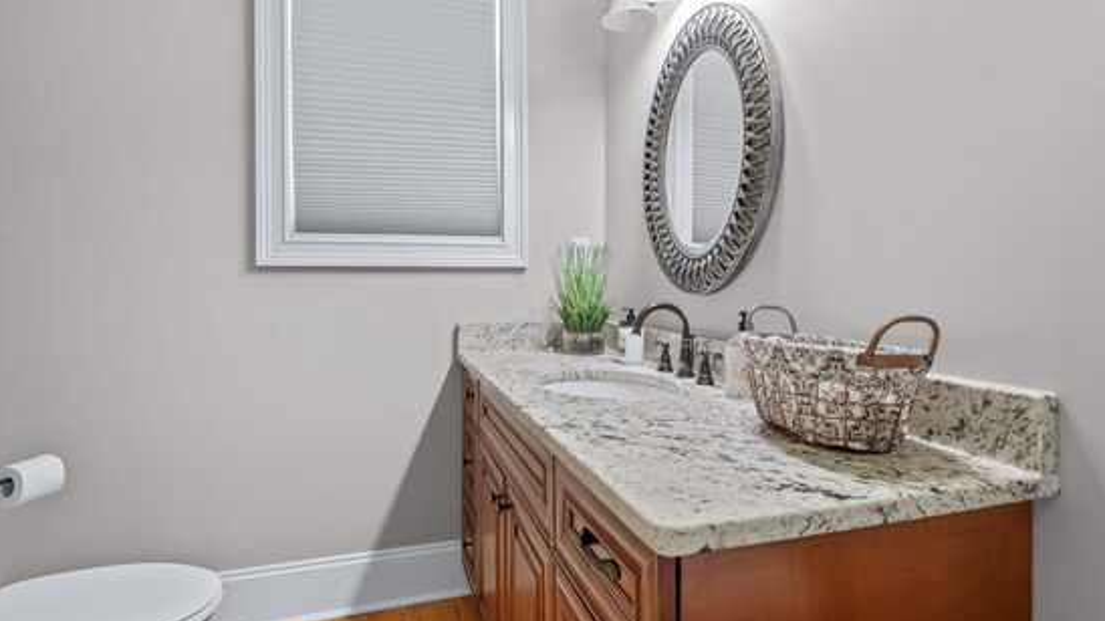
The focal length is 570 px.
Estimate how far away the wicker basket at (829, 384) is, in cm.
82.7
